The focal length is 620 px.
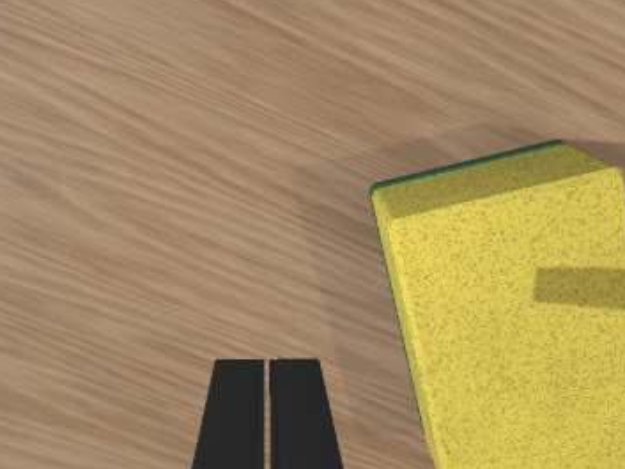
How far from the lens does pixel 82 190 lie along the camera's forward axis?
0.216 metres

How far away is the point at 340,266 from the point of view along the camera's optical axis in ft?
0.765

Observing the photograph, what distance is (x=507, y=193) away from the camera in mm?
185

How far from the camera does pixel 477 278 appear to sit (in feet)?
0.631

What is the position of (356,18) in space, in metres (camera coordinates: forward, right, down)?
(0.201, 0.015, -0.072)

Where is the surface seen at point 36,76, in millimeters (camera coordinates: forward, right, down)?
(200, -95, -54)

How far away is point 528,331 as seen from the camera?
0.200 m

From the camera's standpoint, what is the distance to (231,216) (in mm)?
223

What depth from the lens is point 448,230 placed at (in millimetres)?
186

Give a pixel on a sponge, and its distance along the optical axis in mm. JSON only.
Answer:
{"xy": [521, 321], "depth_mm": 199}

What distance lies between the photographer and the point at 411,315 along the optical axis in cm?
19.7
